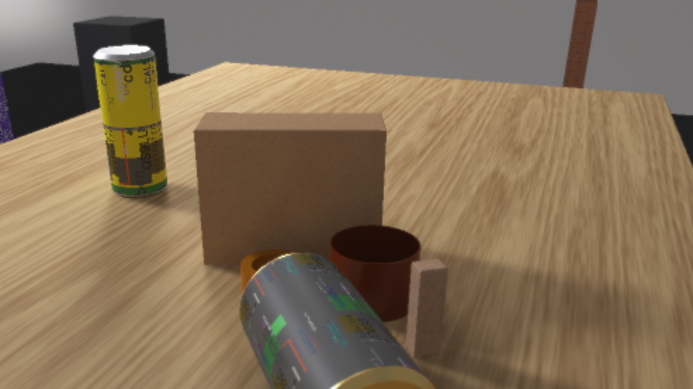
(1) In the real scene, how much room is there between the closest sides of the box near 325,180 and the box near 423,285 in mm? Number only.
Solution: 104
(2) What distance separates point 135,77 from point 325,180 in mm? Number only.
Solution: 219
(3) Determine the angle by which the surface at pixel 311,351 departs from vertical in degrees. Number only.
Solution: 55
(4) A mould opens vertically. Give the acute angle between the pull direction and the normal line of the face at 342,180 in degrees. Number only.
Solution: 90
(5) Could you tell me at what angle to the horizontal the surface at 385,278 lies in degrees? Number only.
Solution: 90
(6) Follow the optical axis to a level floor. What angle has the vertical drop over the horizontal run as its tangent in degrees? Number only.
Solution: 21
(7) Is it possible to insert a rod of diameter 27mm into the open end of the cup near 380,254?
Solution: Yes.
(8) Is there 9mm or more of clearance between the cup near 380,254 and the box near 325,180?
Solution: Yes.
